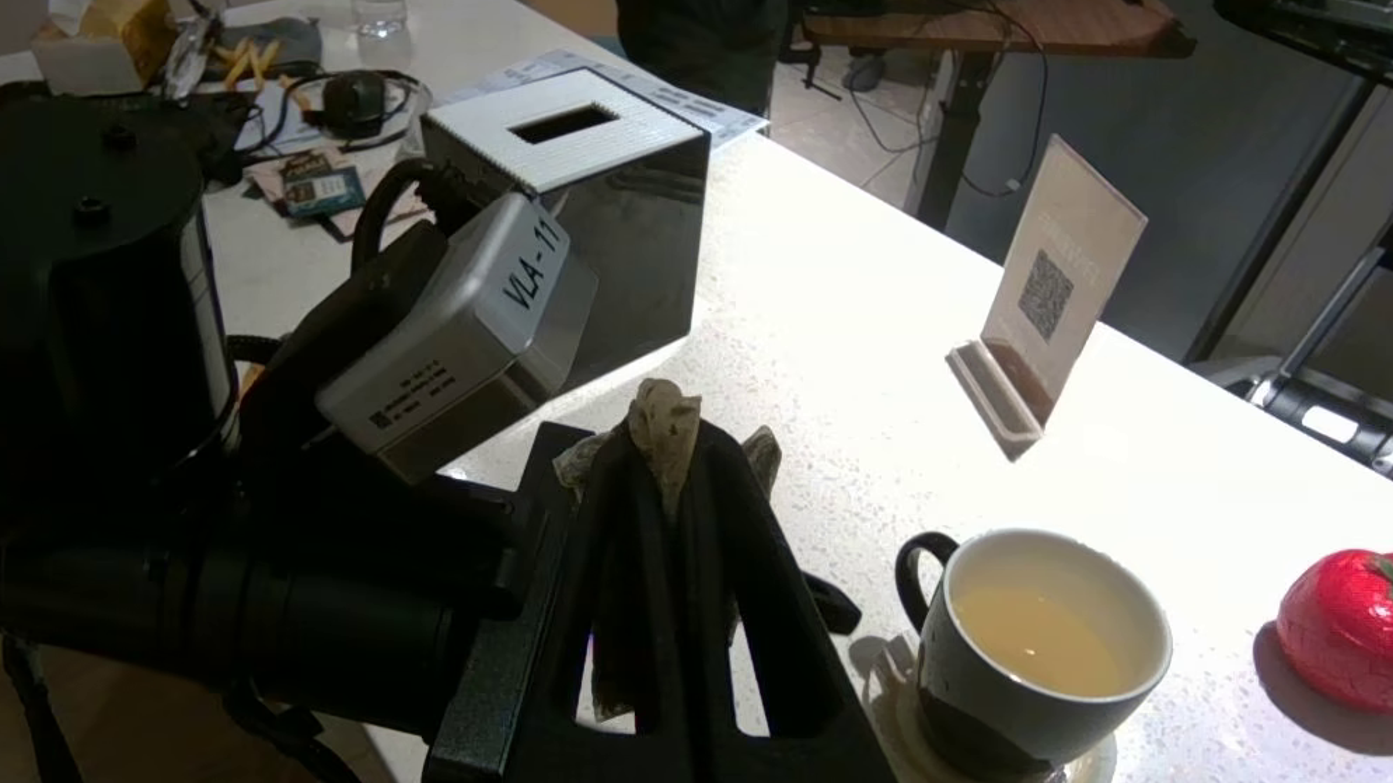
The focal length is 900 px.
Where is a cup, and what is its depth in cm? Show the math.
Position in the image: (1011, 727)
Edge pixels: (1019, 530), (1059, 764)
Span in pixels = √((1059 - 1019)² + (764 - 530)²) = 237 px
Physical span ≈ 10.4 cm
Distance from the camera = focal length × physical span / span in pixels = 900 × 10.4 / 237 = 39.5 cm
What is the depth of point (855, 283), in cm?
71.8
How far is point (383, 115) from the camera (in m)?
0.915
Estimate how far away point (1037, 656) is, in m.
0.403
